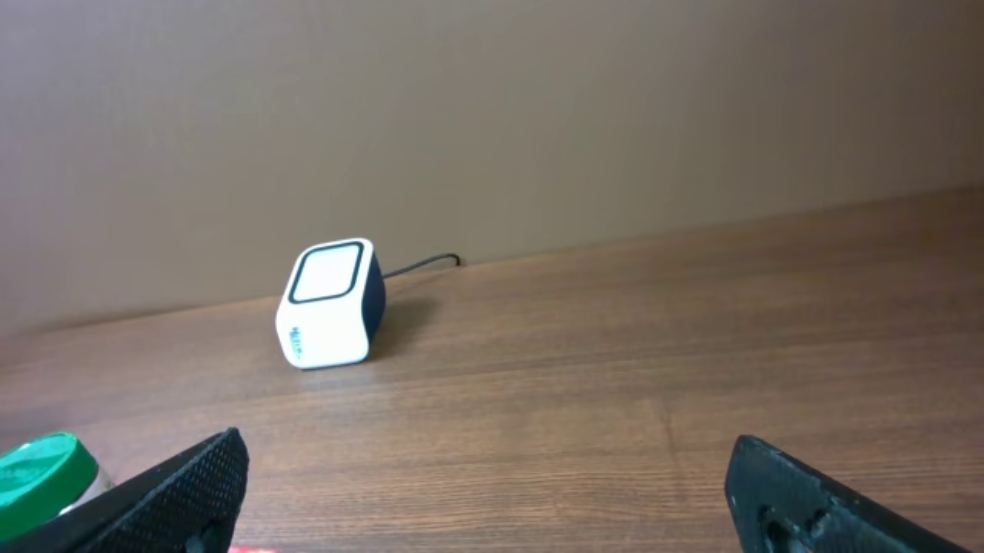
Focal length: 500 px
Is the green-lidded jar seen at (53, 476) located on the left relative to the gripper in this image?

yep

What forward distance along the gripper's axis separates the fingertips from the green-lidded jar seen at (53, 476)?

14.0 cm

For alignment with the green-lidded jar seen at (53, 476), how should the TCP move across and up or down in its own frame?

left 25.5 cm; down 15.7 cm

